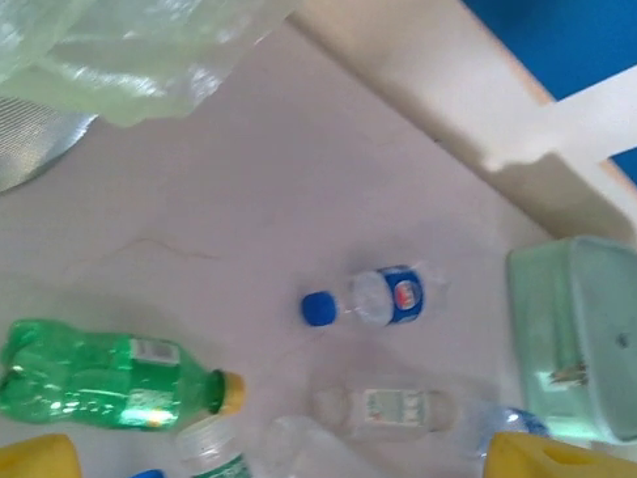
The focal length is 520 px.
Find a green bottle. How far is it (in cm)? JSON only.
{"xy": [102, 380], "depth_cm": 30.1}
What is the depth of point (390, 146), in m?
0.60
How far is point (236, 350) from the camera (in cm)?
42.4
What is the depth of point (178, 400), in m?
0.33
